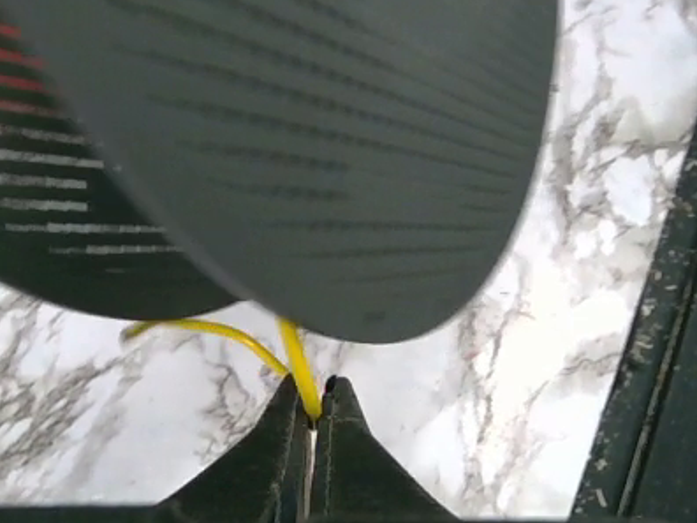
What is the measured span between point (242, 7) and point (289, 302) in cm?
4.1

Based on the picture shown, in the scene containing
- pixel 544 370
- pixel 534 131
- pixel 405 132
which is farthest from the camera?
pixel 544 370

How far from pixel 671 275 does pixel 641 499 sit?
0.512 feet

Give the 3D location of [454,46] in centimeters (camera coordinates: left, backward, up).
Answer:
(-2.2, -14.4, 4.4)

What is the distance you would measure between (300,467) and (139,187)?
44 millimetres

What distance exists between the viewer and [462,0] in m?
0.15

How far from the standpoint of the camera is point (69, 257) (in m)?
0.14

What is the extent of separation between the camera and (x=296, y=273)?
10.4cm

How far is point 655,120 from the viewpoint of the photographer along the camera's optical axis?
52.2 cm

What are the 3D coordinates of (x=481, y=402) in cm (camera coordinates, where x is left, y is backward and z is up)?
(-8.3, -42.3, -8.7)

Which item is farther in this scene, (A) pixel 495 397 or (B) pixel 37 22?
(A) pixel 495 397

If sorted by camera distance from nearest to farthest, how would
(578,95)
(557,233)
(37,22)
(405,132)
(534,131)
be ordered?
(37,22), (405,132), (534,131), (557,233), (578,95)

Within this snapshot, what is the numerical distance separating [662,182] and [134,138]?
495 mm

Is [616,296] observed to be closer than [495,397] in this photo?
No

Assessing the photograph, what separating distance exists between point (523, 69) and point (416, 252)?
0.07 m

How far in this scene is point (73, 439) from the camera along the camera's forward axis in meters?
0.39

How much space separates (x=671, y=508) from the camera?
1.353 feet

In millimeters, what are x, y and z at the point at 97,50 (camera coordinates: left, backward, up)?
(26, -74, 22)

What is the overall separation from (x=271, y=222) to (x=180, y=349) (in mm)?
333

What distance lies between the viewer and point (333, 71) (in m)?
0.11

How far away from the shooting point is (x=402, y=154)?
0.13m

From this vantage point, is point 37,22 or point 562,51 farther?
point 562,51

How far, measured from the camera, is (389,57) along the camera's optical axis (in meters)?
0.12
